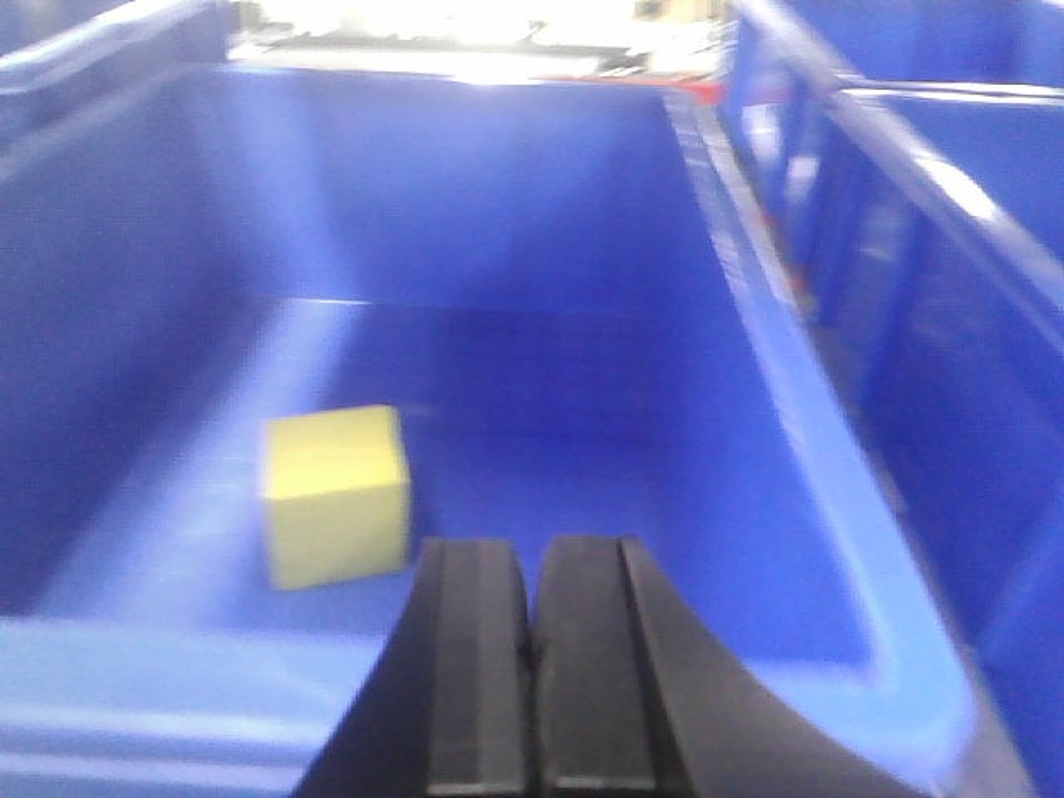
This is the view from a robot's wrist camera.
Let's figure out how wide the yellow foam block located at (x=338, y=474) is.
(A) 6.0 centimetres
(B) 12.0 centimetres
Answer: A
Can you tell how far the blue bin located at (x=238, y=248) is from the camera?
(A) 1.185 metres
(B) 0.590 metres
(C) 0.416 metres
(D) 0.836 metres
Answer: B
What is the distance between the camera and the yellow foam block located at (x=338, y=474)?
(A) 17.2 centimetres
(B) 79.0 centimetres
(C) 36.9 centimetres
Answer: C
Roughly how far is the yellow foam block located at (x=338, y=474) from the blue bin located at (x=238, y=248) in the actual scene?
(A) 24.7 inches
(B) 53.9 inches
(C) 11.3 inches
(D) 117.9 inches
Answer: C
